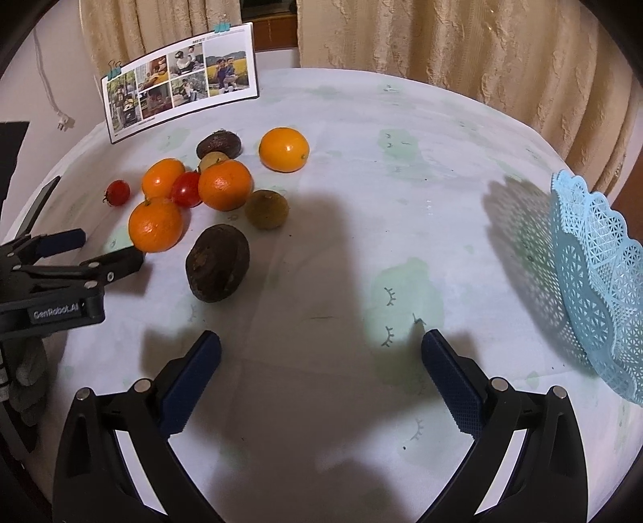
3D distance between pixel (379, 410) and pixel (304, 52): 70 centimeters
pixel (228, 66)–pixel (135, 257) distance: 34 centimeters
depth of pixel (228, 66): 28 centimeters
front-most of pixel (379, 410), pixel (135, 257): Pixel (379, 410)
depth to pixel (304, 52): 46 centimeters
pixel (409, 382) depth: 10 centimeters
